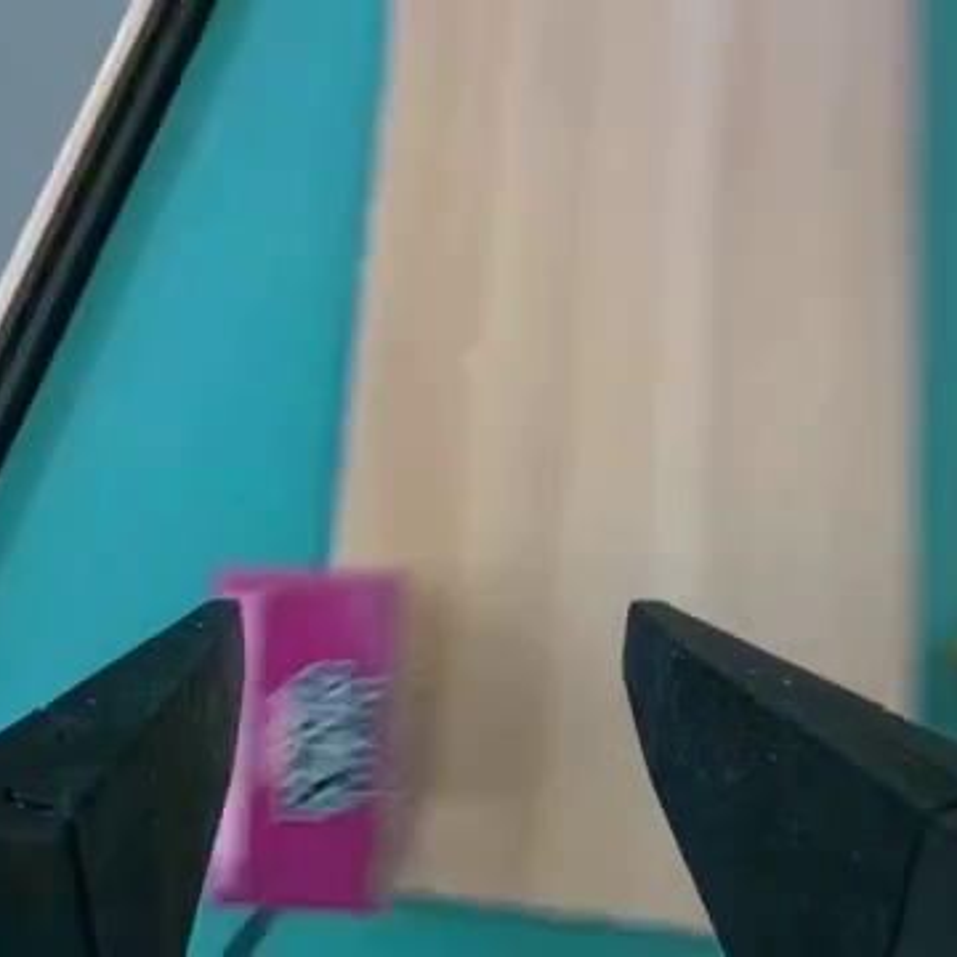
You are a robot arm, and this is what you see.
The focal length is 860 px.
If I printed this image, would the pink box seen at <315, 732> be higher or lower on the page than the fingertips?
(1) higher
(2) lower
2
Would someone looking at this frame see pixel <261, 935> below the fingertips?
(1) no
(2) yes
2
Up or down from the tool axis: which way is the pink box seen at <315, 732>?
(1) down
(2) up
1
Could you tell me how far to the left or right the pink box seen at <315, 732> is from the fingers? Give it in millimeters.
20 millimeters to the left
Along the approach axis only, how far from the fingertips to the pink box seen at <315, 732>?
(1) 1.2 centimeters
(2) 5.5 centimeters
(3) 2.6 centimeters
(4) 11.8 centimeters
2
